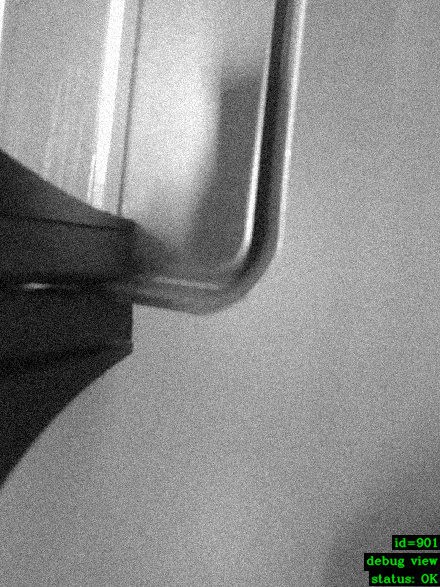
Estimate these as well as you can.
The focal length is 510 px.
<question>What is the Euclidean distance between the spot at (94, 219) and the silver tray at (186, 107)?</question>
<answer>0.039 metres.</answer>
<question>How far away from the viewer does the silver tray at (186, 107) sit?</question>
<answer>0.120 metres.</answer>
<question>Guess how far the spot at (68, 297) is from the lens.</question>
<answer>0.094 metres.</answer>
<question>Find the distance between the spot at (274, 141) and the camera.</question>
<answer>0.116 metres.</answer>
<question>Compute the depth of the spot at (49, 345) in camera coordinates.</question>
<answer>0.088 metres.</answer>
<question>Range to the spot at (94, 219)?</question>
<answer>0.100 metres.</answer>
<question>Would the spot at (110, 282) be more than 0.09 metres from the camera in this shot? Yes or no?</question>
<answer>Yes.</answer>
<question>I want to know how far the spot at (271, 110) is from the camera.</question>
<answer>0.116 metres.</answer>
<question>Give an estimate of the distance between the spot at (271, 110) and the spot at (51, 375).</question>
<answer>0.075 metres.</answer>
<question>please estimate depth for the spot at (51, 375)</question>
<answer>0.082 metres.</answer>
